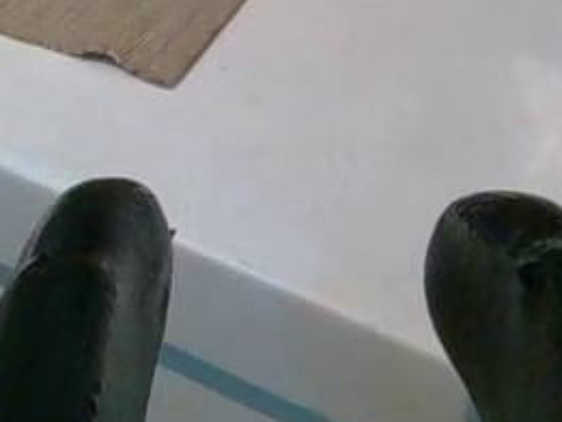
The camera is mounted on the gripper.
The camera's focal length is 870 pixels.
If you measured straight from pixel <498, 82> to pixel <550, 1> with a ruler, what would you get (m)?
0.054 meters
depth check: pixel <308, 296> vs pixel <498, 82>, which is farther
Pixel <498, 82> is further.
Is pixel <550, 1> set back farther from the camera than pixel <184, 123>? (Y/N)
Y
From this vantage point, how far off is pixel <332, 106> (m)?
I'd say 0.223 meters.
Estimate the distance between the camera and pixel <268, 128>. (in m)
Roughly 0.214 meters.
I want to know how far pixel <332, 106> is from pixel <268, 128>. (in m)
Somewhere around 0.020 meters.
